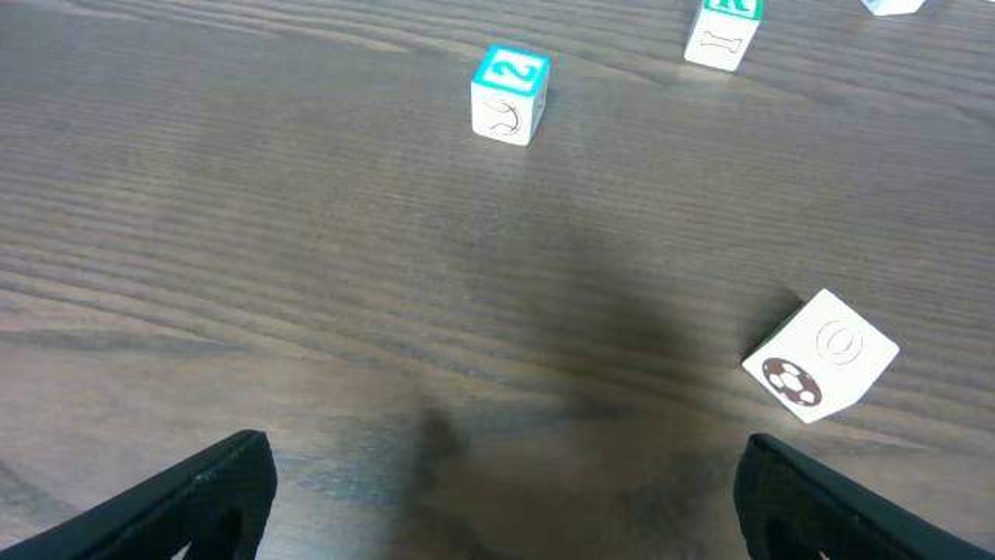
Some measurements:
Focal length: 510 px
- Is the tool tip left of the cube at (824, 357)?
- yes
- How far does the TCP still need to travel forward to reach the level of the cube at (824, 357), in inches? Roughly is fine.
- 3 inches
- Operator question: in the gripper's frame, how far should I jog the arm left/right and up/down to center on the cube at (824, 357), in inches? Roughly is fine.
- 4 inches to the right, 1 inch down
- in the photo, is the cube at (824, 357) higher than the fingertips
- yes
